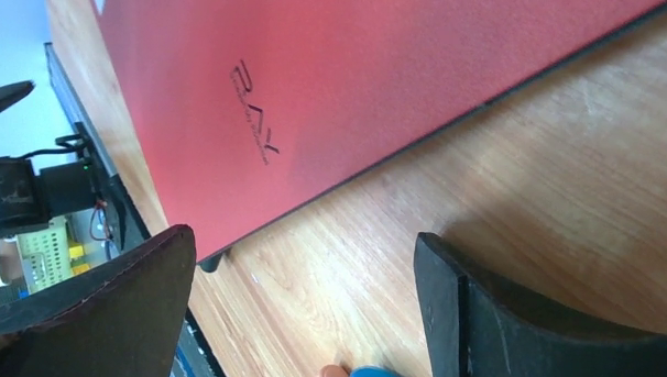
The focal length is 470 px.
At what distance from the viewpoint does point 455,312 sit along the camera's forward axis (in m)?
0.101

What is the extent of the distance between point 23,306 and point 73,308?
0.037ft

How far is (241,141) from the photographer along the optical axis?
202 mm

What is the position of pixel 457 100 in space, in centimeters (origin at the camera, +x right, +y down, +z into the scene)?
(2.9, -2.1, 11.3)

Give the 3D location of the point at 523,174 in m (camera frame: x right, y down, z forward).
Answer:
(0.048, -0.004, 0.121)

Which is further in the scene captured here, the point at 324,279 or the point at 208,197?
the point at 208,197

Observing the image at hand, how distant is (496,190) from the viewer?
129 millimetres

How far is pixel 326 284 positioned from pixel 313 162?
0.071 metres

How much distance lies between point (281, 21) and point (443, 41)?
0.223 feet

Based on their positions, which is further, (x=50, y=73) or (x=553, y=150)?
(x=50, y=73)

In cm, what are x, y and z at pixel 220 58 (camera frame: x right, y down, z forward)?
(-4.8, -5.5, 19.9)

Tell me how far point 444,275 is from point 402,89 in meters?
0.049

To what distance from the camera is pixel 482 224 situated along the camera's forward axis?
135 mm

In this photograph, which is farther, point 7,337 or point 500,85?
point 500,85

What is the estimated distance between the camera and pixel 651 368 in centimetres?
4.5

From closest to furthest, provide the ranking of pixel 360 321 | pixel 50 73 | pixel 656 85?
pixel 656 85 < pixel 360 321 < pixel 50 73

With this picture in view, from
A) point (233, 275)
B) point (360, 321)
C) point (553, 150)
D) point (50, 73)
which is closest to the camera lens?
point (553, 150)

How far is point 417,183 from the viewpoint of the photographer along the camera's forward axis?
0.152 meters

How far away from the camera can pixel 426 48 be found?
11.7cm

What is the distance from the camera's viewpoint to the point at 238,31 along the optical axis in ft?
0.597

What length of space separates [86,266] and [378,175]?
3.157 ft

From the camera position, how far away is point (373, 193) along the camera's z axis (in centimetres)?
17.2

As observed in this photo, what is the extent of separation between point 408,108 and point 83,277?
88mm
